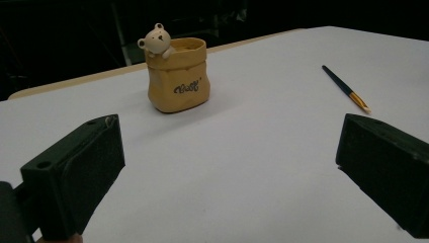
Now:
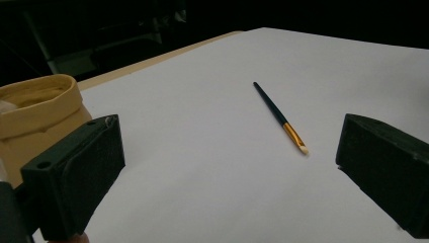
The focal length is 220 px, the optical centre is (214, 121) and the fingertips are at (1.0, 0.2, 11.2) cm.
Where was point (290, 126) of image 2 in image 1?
[356, 94]
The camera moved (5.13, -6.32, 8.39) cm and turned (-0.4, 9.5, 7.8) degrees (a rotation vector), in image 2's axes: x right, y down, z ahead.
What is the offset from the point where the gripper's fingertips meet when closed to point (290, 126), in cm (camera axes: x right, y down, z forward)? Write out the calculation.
Same point in image 1: (356, 94)
Lens distortion: small
Without the rotation = (356, 94) rotated by (0.4, -9.5, -7.8) degrees = (305, 80)
Parallax in y = 80 - 126 = -46 px
Pixels from centre = 80 - 121 = -41 px
Depth = (focal length * move down - pixels from centre * move ahead) / parallax = (220 * (-6.32) - (-41) * 8.39) / (-46) = (-1390.4 - (-343.99)) / (-46) = -1046.41 / (-46) = 22.7 cm
Right of the camera = (x - centre x) * depth / focal length = (290 - 214) * 22.7 / 220 = 7.8 cm
Down from the camera = (y - centre y) * depth / focal length = (126 - 121) * 22.7 / 220 = 0.5 cm
Offset = (right, down, depth) - fingertips = (7.8, 0.5, 22.7) - (1.0, 0.2, 11.2) = (6.8, 0.3, 11.5) cm
Between the fingers? no
